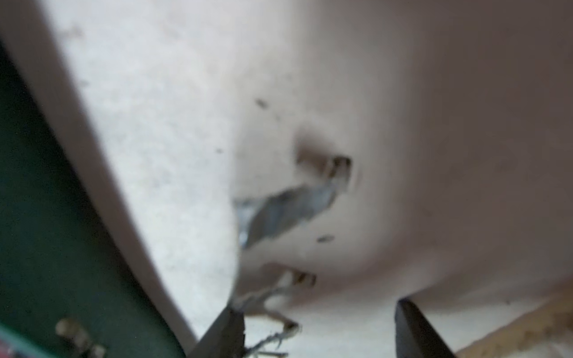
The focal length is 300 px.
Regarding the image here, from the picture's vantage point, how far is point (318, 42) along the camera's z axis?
0.034 metres

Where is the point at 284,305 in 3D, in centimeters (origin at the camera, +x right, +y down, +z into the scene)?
(0.0, 3.4, 9.2)

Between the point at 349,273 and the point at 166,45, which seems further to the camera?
the point at 349,273

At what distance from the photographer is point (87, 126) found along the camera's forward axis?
4.8 centimetres

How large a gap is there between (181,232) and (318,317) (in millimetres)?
56

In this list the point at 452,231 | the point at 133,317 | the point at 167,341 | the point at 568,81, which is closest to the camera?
the point at 568,81

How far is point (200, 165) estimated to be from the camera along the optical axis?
0.168 feet

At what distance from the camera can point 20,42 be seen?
0.039m

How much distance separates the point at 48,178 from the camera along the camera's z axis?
5.3 centimetres

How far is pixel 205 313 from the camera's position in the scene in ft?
0.327

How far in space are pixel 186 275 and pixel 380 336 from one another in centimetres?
7.5

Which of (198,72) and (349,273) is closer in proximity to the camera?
(198,72)

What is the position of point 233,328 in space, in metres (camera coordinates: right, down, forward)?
(-0.015, 0.041, 0.096)

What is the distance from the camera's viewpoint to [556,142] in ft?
0.139

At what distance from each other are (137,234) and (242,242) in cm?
2.2

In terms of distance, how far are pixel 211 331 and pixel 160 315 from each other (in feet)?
0.084

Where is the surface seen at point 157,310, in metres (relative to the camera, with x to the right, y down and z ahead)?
(-0.038, 0.036, 0.099)

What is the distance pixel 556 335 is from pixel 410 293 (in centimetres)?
4.7

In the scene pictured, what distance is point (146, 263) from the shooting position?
0.077 meters

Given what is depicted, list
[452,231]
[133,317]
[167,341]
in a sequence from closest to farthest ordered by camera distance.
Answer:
[452,231], [133,317], [167,341]

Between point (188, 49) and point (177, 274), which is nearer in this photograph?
point (188, 49)

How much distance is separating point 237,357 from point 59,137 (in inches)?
3.12

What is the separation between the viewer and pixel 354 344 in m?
0.120
